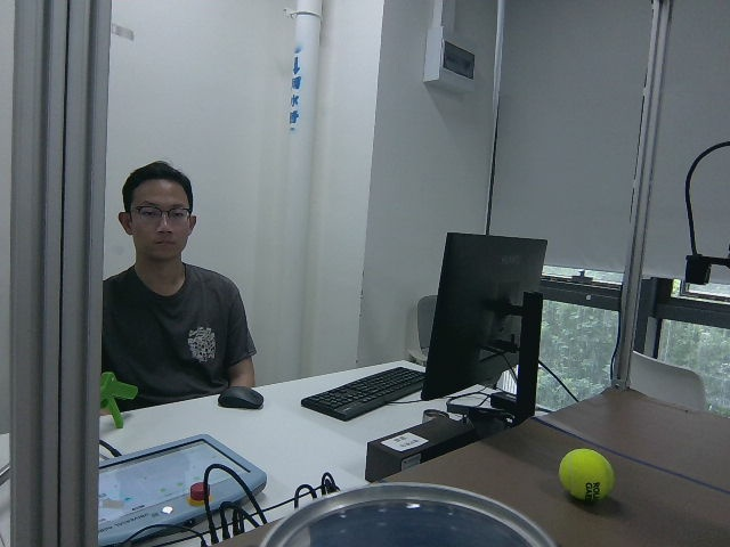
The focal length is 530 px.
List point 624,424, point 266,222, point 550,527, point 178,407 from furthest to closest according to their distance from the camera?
point 266,222
point 178,407
point 624,424
point 550,527

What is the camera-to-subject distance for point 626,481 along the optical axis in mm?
776

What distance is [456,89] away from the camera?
8.495 ft

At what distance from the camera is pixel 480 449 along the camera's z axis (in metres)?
0.849

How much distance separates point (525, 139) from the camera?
2.758 m

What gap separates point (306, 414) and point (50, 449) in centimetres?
81.8

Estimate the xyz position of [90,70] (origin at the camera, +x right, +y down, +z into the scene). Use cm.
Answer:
(-21.5, -16.1, 41.4)

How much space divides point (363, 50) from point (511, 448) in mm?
1951

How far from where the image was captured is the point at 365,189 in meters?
2.327

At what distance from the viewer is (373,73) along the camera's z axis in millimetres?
2285

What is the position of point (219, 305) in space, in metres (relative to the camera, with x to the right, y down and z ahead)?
(-0.419, 0.087, 1.526)

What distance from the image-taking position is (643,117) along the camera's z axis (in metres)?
1.183

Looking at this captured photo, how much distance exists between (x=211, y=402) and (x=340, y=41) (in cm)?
180.8

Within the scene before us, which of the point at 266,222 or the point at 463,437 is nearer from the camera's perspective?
the point at 463,437

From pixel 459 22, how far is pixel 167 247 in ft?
6.295

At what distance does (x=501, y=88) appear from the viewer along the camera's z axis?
2.837 meters

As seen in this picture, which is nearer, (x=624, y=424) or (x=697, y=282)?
(x=697, y=282)

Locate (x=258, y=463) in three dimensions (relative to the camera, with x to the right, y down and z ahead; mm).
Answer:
(-193, 340, 960)

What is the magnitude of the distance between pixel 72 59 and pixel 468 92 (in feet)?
8.127

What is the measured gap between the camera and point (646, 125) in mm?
1178

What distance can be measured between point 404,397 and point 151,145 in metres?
1.646

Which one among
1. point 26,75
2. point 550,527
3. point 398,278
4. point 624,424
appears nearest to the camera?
point 26,75

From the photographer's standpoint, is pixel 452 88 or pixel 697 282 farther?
pixel 452 88
